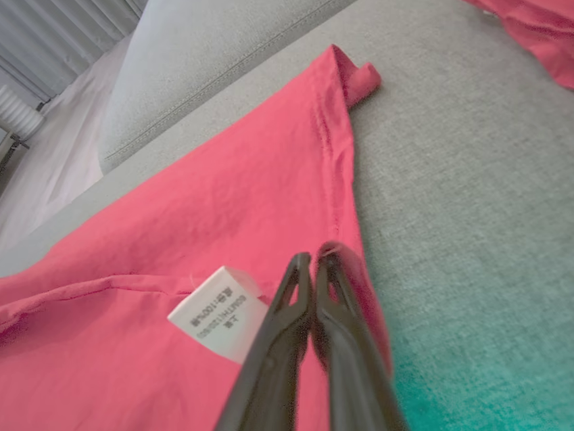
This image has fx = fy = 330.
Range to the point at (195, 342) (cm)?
13.1 cm.
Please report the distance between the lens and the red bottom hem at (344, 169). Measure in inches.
5.7 in.
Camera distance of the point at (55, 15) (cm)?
300.3 cm.
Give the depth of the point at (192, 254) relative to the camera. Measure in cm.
16.3 cm.
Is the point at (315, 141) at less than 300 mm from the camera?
Yes.
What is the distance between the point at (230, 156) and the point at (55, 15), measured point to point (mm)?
3827 mm.
